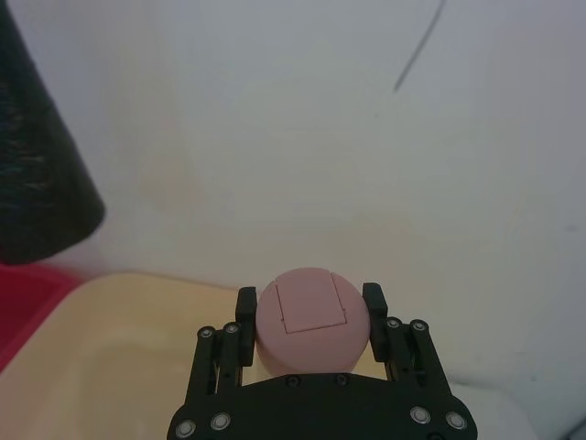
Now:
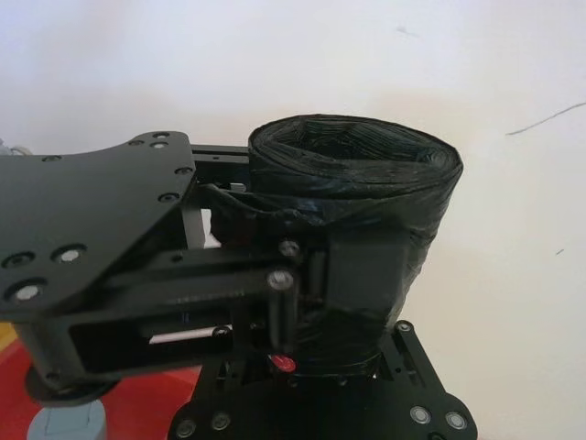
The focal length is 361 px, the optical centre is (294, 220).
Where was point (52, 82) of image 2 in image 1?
out of view
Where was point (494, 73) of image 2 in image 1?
out of view
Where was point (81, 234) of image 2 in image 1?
moved
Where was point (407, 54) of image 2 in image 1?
out of view
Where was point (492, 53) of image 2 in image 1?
out of view
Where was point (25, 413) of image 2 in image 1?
out of view
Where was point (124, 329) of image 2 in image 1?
on the gripper
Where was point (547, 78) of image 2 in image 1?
out of view
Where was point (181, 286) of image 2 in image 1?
on the gripper
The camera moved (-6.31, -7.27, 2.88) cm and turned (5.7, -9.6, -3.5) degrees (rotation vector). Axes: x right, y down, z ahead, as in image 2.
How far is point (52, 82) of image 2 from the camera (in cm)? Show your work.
Same point in image 1: out of view, so can't triangulate
Depth ≈ 26.6 cm
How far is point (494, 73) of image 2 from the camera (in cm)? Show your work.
Same point in image 1: out of view, so can't triangulate
Depth ≈ 18.6 cm
